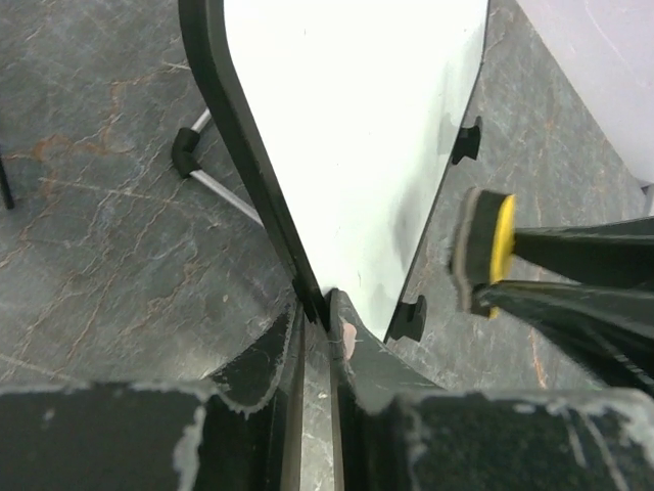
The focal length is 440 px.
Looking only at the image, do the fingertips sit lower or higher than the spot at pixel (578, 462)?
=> higher
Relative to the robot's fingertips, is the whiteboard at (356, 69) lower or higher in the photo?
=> higher
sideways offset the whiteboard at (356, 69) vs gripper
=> right 0.011m
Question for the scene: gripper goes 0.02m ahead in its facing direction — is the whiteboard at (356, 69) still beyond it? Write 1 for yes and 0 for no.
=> 1
